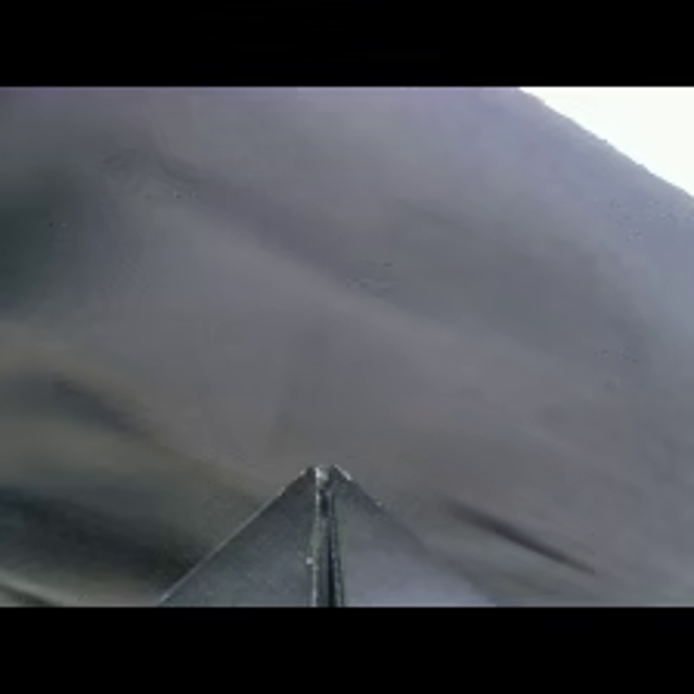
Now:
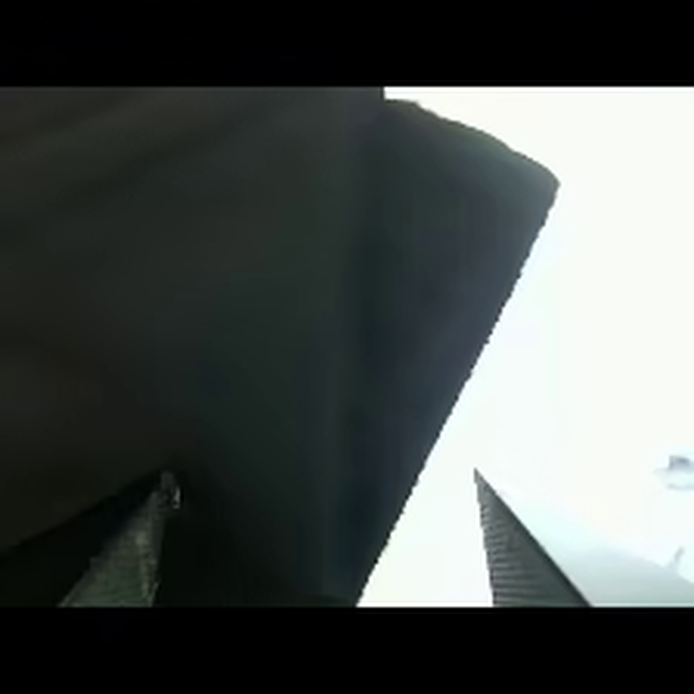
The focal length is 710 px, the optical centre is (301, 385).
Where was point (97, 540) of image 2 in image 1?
on the gripper
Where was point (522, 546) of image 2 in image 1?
on the gripper
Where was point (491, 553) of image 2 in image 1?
on the gripper
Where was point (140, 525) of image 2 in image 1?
on the gripper
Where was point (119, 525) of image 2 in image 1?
on the gripper
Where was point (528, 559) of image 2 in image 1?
on the gripper
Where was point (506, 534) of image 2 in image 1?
on the gripper
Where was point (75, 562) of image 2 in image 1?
on the gripper
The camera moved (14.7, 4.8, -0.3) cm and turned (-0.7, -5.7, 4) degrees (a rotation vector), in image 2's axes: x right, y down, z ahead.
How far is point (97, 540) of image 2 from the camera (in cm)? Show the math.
In image 1: it moves with the camera, so can't triangulate
Estimated depth ≈ 12.6 cm
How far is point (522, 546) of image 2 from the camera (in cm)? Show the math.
In image 1: it moves with the camera, so can't triangulate
Estimated depth ≈ 13.8 cm
